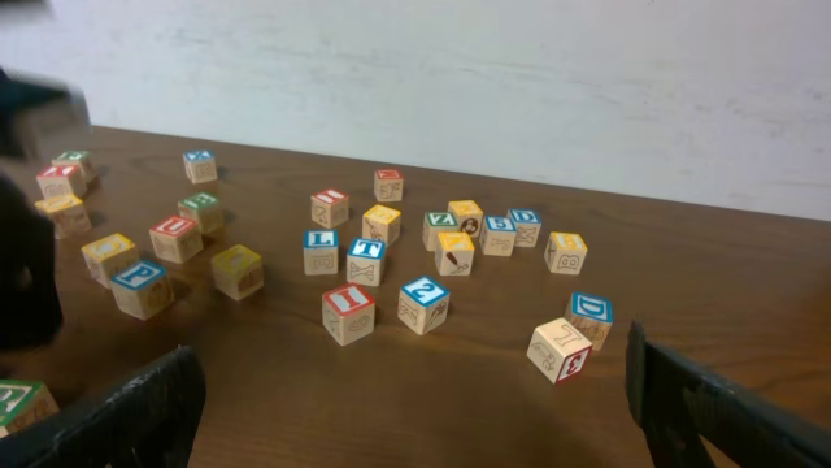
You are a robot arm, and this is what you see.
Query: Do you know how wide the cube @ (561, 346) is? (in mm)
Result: 44
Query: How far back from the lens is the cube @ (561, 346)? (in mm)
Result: 298
